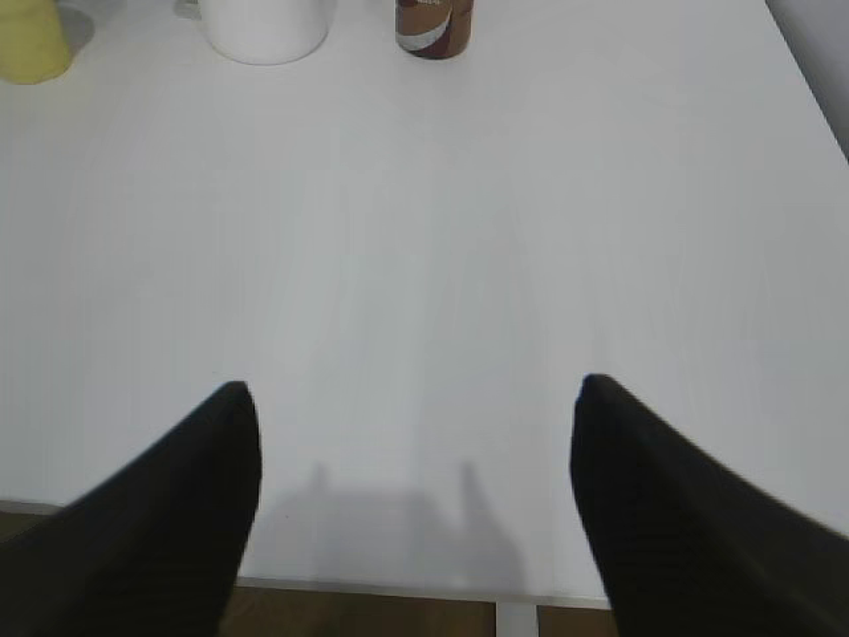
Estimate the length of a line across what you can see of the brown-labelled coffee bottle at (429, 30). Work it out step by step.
Real span ≈ 5.3 cm
Opposite edges: (395, 30), (471, 30)
Span in pixels = 471 - 395 = 76 px
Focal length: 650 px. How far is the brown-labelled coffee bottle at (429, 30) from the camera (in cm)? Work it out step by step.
Depth = focal length · real span / span in pixels = 650 · 5.3 / 76 = 45.3 cm
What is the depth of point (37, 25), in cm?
40.4
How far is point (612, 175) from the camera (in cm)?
39.9
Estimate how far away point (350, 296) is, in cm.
34.3
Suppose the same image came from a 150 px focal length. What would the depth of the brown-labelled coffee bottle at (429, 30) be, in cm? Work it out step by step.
Depth = focal length · real span / span in pixels = 150 · 5.3 / 76 = 10.5 cm
